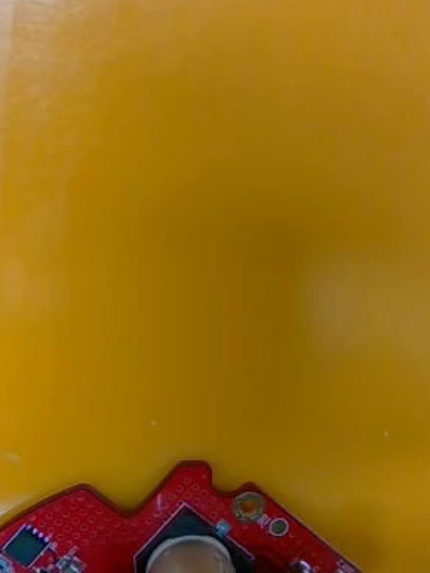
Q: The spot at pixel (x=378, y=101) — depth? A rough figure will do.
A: around 0.09 m
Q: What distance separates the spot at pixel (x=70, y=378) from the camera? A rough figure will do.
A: around 0.09 m
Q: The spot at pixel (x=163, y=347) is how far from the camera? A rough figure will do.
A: around 0.09 m
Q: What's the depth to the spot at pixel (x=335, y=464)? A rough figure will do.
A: around 0.11 m
